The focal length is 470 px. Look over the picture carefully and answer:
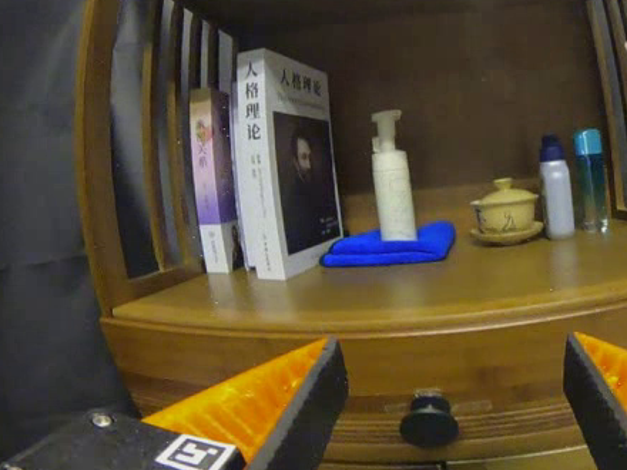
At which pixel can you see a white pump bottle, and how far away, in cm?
(392, 177), 54.1 cm

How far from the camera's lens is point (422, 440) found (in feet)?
0.91

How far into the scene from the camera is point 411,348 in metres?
0.30

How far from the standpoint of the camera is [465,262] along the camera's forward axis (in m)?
0.46

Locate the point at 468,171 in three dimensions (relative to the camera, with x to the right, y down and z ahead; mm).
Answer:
(214, -99, 618)

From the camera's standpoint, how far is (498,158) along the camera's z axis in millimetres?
603

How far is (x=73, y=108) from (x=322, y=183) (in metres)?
0.69

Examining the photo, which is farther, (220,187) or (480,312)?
(220,187)

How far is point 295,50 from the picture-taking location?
654mm

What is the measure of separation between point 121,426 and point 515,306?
0.927 feet

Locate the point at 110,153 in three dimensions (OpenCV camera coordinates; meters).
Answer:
(-0.185, -0.071, 0.384)

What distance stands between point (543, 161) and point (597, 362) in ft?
1.41

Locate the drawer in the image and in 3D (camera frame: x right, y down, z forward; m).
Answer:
(436, 390), at (0.077, 0.128, 0.303)

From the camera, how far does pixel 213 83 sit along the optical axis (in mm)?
571

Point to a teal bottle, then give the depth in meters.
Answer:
[589,178], 0.481 meters

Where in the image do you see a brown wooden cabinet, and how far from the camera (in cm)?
[436, 326], 30.4 cm

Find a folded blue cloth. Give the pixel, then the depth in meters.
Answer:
(386, 248), 0.504 meters

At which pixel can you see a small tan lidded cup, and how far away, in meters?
(506, 207), 0.488 meters

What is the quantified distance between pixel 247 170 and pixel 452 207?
0.31 m

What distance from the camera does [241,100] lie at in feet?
1.54

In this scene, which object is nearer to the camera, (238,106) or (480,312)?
(480,312)

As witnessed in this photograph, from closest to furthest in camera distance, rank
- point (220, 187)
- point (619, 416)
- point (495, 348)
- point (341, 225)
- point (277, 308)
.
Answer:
point (619, 416) < point (495, 348) < point (277, 308) < point (220, 187) < point (341, 225)

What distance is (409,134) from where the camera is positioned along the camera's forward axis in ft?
2.07
